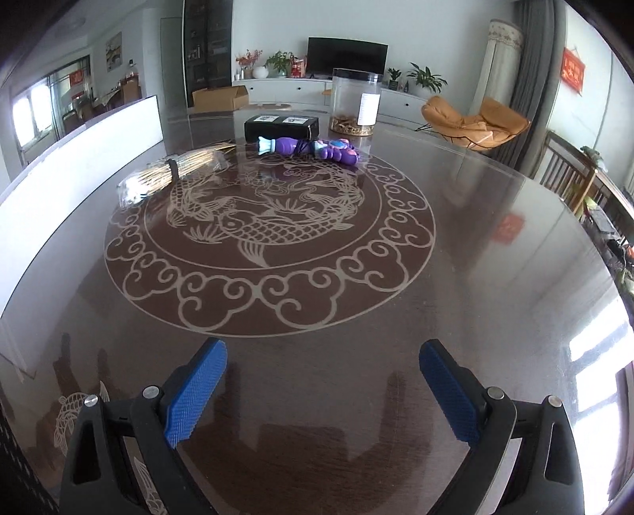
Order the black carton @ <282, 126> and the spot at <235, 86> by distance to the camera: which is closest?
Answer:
the black carton @ <282, 126>
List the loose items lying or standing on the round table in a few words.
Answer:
Bundled sticks, black box, purple wrapped item, clear jar, cardboard box
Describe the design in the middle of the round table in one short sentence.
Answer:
It shows a pale fish surrounded by a circular border of swirling curls.
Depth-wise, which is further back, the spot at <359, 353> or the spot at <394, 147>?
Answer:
the spot at <394, 147>
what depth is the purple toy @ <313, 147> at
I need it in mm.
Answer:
274 mm
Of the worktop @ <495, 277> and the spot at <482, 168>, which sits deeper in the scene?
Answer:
the spot at <482, 168>
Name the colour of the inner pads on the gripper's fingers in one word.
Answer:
Blue
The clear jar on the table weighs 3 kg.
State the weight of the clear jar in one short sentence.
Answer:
The clear jar weighs 3 kg.
